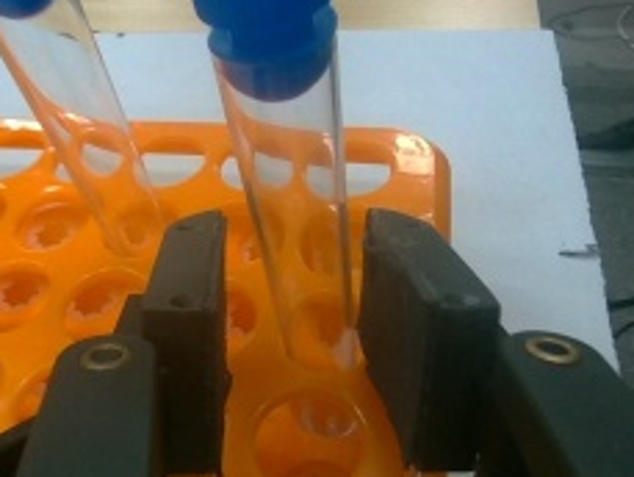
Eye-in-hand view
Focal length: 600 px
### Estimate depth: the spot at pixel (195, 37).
About 0.288 m

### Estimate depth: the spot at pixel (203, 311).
About 0.071 m

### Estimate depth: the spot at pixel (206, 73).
About 0.266 m

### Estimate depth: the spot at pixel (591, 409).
About 0.065 m

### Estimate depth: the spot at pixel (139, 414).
About 0.059 m

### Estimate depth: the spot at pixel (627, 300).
About 1.024 m

